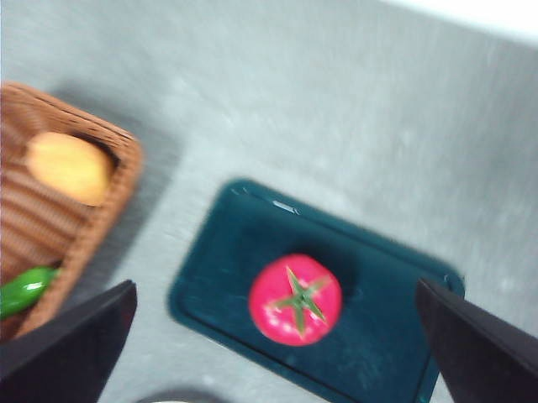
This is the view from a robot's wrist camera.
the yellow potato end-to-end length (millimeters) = 83
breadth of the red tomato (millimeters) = 75
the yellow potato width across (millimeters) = 53
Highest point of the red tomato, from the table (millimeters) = 70
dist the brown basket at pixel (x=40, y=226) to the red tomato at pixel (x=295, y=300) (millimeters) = 288
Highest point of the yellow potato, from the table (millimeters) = 76
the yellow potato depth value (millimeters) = 353
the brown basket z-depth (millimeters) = 407
